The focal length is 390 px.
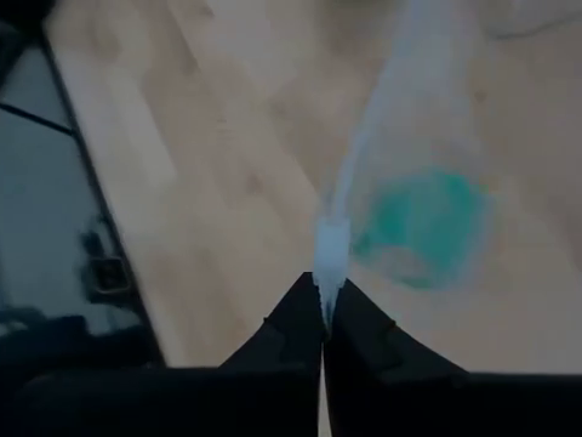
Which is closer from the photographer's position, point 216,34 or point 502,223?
point 502,223

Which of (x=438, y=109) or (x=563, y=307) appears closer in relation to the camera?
(x=563, y=307)

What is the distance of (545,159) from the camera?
264 millimetres

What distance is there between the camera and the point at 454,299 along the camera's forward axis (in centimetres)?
28.7

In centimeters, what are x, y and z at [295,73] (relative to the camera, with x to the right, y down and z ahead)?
(0.4, -13.3, 36.2)

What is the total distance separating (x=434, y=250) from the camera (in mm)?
295

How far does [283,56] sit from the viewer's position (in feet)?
1.209

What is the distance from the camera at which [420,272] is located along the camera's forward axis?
0.985 feet

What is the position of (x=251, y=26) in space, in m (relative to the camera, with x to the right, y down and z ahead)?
(-0.039, -0.190, 0.389)

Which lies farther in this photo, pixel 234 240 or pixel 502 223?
pixel 234 240

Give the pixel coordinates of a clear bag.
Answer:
(420, 182)

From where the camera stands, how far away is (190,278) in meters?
0.415

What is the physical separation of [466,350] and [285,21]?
12.58 inches

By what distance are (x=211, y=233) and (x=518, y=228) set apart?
0.888 ft

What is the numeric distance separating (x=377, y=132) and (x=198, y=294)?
24.0 centimetres

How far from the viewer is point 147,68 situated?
46.4 centimetres

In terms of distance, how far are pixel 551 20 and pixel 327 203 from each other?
0.199m

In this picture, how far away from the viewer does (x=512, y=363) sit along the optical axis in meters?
0.267
